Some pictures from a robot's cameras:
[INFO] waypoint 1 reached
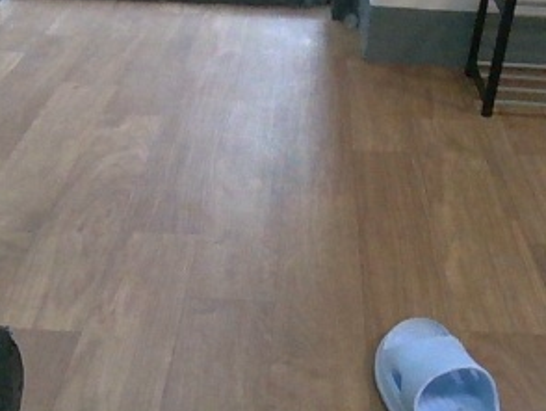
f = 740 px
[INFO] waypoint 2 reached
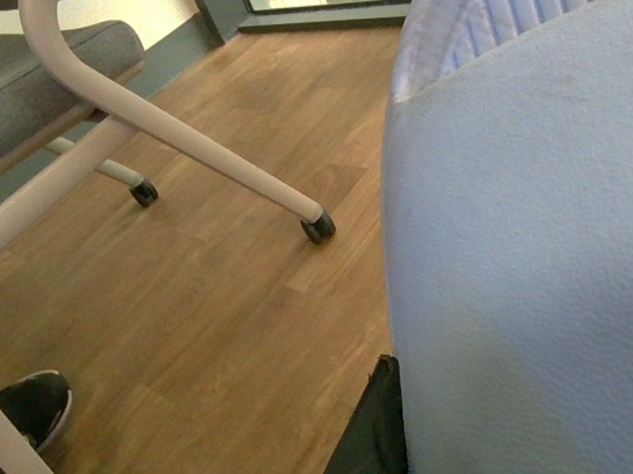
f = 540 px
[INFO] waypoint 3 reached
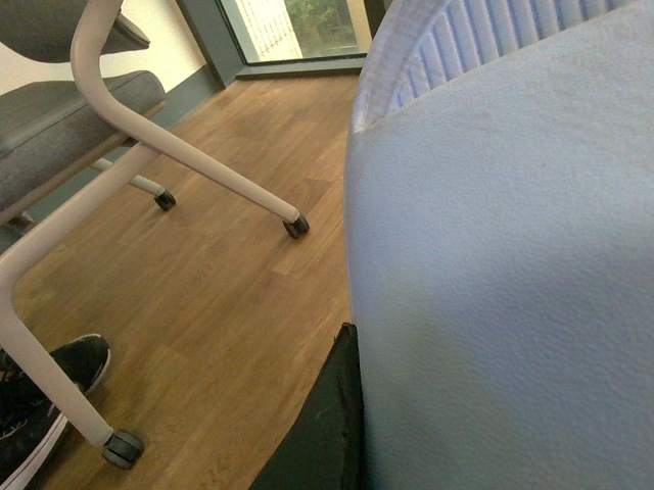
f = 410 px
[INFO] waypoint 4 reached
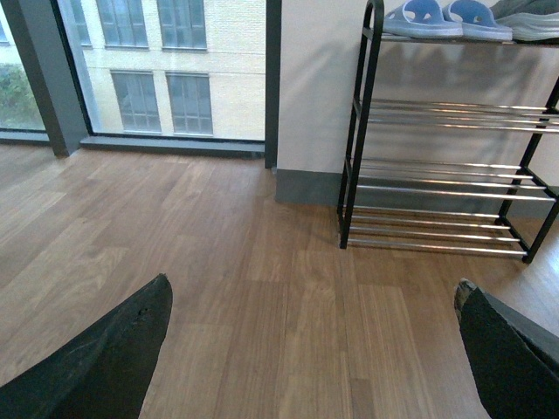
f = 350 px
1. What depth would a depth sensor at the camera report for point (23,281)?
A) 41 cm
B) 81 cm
B
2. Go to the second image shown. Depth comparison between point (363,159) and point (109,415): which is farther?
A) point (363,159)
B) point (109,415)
A
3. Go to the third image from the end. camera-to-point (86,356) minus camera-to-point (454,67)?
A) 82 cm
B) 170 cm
A
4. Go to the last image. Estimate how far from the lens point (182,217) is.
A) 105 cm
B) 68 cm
A
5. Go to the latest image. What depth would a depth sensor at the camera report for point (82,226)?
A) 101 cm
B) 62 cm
A
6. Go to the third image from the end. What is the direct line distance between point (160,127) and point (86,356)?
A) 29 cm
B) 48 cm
B
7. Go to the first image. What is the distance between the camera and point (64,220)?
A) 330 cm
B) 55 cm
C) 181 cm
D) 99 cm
D
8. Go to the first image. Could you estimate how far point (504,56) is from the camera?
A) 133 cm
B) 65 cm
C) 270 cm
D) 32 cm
A
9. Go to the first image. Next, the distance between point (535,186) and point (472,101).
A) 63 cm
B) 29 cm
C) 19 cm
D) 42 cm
B
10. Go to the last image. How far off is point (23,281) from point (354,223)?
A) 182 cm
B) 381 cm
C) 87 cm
C
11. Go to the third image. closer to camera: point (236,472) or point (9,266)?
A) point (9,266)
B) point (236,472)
A
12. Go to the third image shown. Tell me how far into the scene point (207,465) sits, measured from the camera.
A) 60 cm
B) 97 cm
A
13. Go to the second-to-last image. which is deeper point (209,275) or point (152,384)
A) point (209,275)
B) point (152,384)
A
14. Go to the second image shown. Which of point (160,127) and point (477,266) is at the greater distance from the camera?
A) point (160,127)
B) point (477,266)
A
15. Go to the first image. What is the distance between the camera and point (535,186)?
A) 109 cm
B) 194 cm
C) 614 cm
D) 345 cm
A
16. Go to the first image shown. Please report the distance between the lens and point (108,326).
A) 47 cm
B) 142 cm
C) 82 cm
C
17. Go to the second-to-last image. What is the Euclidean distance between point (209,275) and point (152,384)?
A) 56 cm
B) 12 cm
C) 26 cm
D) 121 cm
C
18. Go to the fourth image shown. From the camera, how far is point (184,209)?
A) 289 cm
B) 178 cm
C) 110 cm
C
